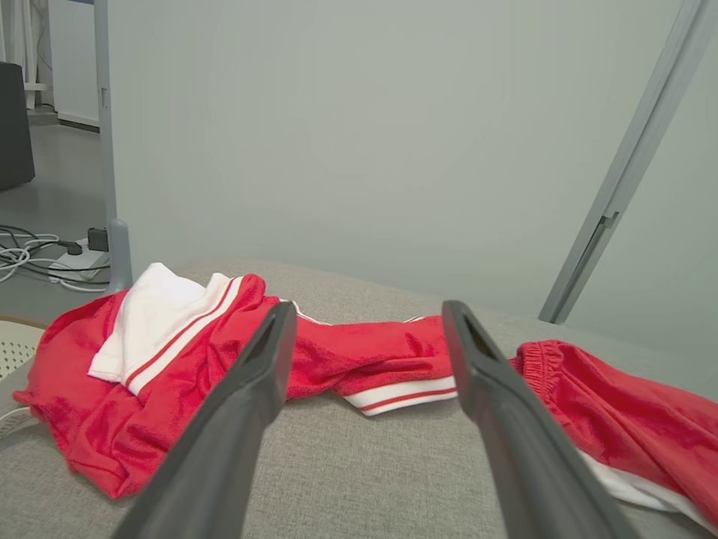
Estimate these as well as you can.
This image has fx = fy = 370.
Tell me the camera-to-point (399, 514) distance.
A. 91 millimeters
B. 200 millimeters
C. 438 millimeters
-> B
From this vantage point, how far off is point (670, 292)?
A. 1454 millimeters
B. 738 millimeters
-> B
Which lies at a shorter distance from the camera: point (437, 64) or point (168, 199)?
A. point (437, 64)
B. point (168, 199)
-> A
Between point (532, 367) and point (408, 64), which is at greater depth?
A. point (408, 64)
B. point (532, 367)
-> A
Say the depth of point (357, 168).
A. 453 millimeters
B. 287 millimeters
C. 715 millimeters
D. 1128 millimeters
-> C
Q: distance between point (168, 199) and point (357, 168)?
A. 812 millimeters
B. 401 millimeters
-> B
